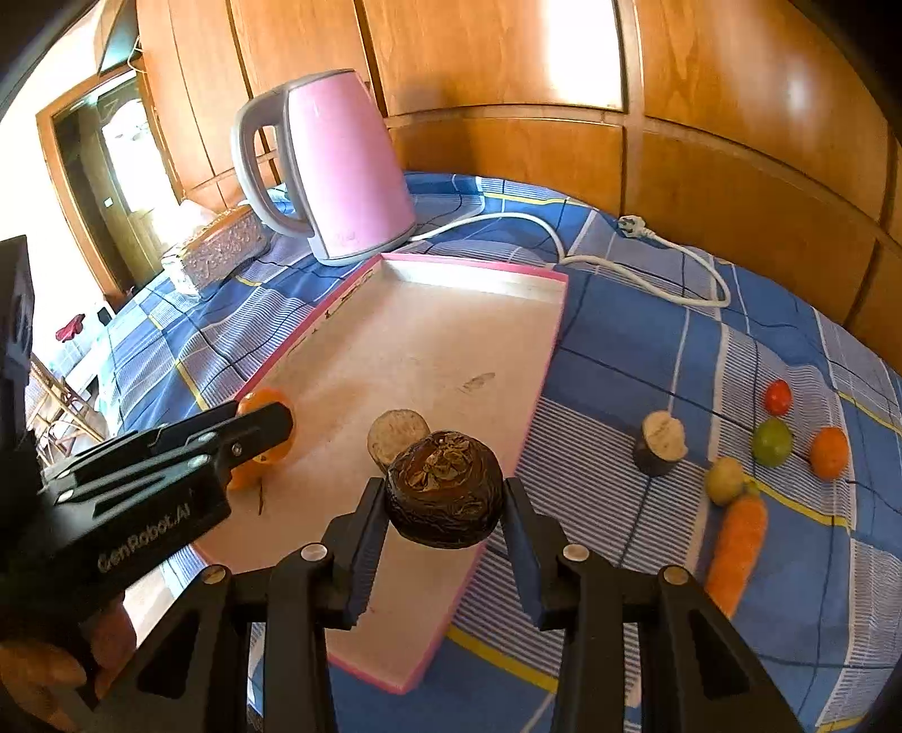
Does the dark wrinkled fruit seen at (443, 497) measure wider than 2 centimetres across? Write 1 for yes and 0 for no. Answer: 1
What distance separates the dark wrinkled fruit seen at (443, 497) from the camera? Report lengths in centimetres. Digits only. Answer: 10.5
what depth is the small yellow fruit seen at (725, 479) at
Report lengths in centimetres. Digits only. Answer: 14.6
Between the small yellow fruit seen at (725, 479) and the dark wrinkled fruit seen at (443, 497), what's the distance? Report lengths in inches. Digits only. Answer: 6.6
